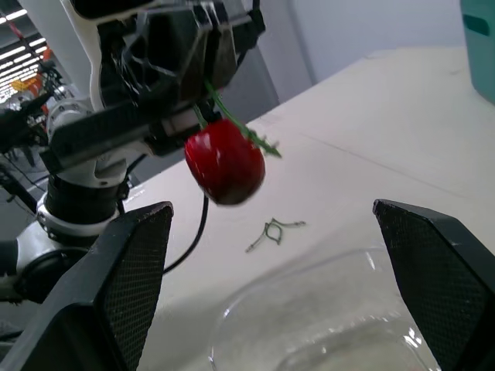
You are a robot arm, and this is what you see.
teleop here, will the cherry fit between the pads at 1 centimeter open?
no
